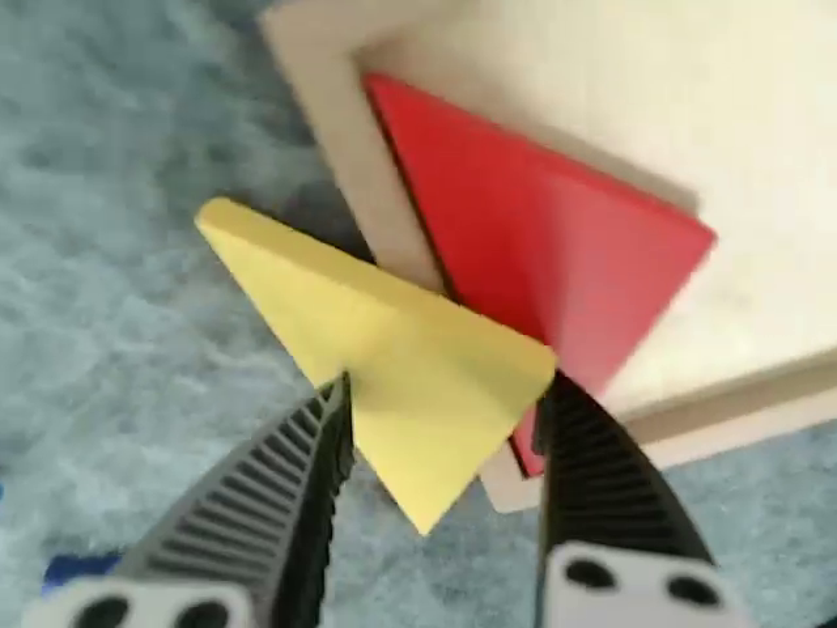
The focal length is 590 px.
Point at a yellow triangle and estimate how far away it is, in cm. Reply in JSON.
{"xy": [391, 353], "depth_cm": 11.1}
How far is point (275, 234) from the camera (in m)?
0.10
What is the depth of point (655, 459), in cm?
14.0
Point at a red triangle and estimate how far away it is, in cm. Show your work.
Location: (549, 247)
Edges: (384, 127), (658, 315)
Apparent size = √((658 - 384)² + (315 - 127)²) = 332 px
True size ≈ 6.3 cm
Depth = focal length × true size / apparent size = 590 × 6.3 / 332 = 11.2 cm
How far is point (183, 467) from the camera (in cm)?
14.4
